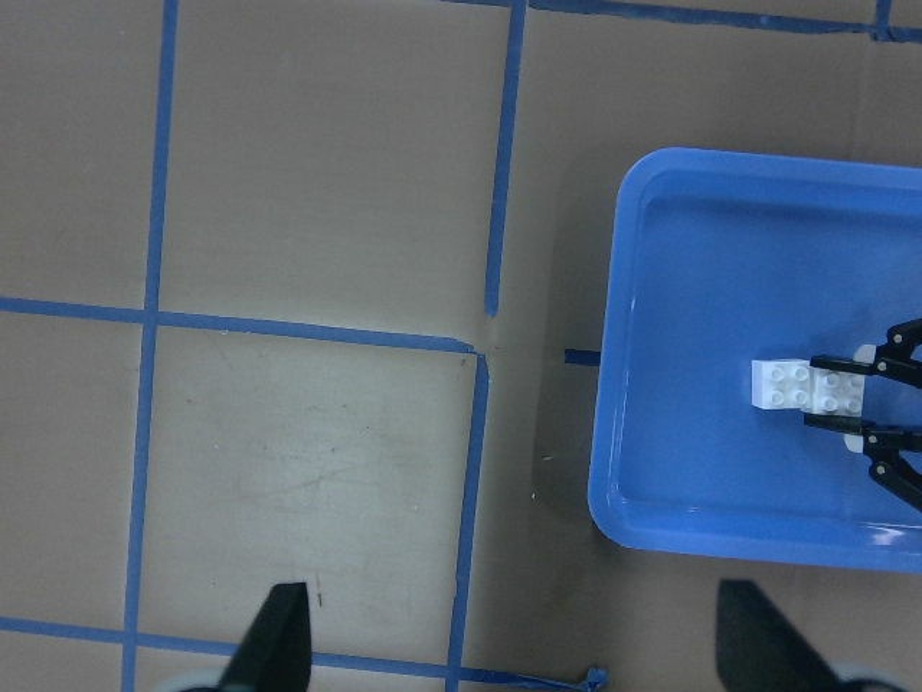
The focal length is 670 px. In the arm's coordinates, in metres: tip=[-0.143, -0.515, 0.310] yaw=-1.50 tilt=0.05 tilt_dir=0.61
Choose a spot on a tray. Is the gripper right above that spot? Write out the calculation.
Tray: pixel (620, 362)
Going straight down, the gripper lands at: (494, 401)
Error right in the image ≈ 0.082 m
Error up in the image ≈ 0.030 m
Image right, in the arm's axes = (cos(yaw), sin(yaw)) = (cos(-1.50), sin(-1.50)) = (0.071, -0.997)
Image up, in the arm's axes = (-sin(yaw), cos(yaw)) = (0.997, 0.071)
Move = error right * image right + error up * image up = 0.082 * (0.071, -0.997) + 0.030 * (0.997, 0.071) = (0.036, -0.080) m
Target = tip + move = (-0.143, -0.515) + (0.036, -0.080) = (-0.107, -0.595) m
Distance to move = sqrt(0.036^2 + (-0.080)^2) = 0.088 m
Lined up (within 0.02 m)? 0.088 >= 0.02, so no
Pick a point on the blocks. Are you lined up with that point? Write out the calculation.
Blocks: pixel (791, 384)
Going straight down, the gripper lands at: (494, 401)
Error right in the image ≈ 0.199 m
Error up in the image ≈ 0.014 m
Image right, in the arm's axes = (cos(yaw), sin(yaw)) = (cos(-1.50), sin(-1.50)) = (0.071, -0.997)
Image up, in the arm's axes = (-sin(yaw), cos(yaw)) = (0.997, 0.071)
Move = error right * image right + error up * image up = 0.199 * (0.071, -0.997) + 0.014 * (0.997, 0.071) = (0.028, -0.197) m
Target = tip + move = (-0.143, -0.515) + (0.028, -0.197) = (-0.115, -0.712) m
Distance to move = sqrt(0.028^2 + (-0.197)^2) = 0.199 m
Lined up (within 0.02 m)? 0.199 >= 0.02, so no
